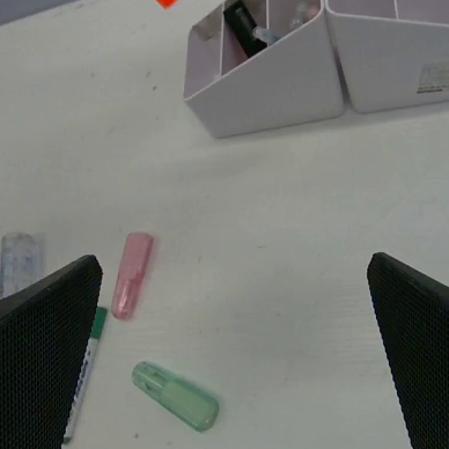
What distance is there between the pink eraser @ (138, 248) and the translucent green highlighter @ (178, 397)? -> Going straight from the pink eraser @ (138, 248) to the translucent green highlighter @ (178, 397) covers 14.6 cm.
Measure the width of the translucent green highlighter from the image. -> In reality, the translucent green highlighter is 2.6 cm wide.
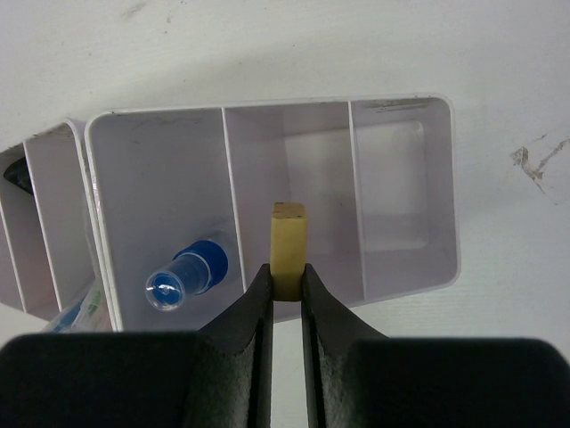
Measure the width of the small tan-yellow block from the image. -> In reality, the small tan-yellow block is 1.2 cm wide.
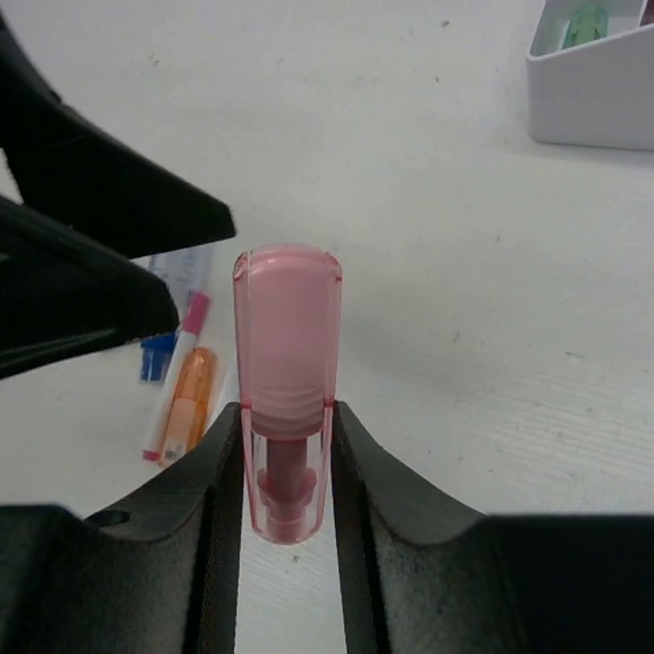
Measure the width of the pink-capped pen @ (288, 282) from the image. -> In reality, the pink-capped pen @ (288, 282) is 2.5 cm wide.
